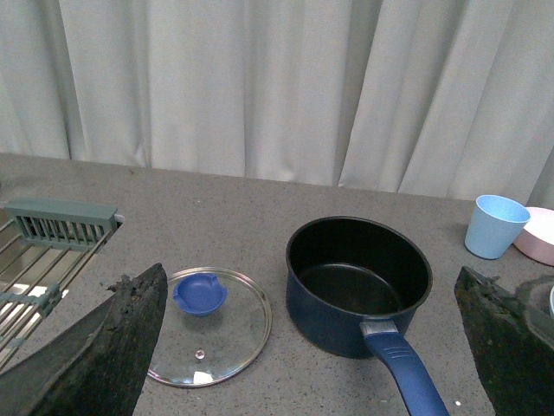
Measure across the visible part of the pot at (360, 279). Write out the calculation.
True span ≈ 13.0 cm
Edges: (297, 326), (414, 312)
Span in the image = √((414 − 297)² + (326 − 312)²) = 118 px
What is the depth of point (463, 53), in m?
0.55
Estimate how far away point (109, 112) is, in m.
0.68
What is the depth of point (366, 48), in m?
0.58
